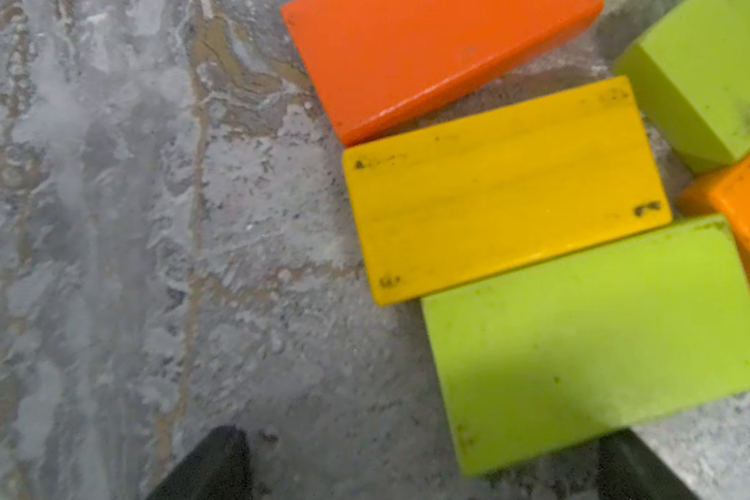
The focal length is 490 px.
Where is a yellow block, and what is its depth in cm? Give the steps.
Pixel: (500, 190)
Edge pixels: (357, 230), (649, 149)
Size in pixels = sqrt((649 - 357)**2 + (230 - 149)**2) = 303 px
Physical size ~ 5.6 cm
Distance from the camera = focal length * physical size / size in pixels = 490 * 5.6 / 303 = 9.1 cm
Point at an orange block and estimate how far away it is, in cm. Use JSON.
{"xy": [432, 20], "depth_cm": 9.4}
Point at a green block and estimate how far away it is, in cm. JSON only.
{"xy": [592, 341], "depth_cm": 8.5}
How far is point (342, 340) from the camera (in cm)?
9.9
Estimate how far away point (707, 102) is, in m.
0.092
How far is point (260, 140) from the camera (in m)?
0.104
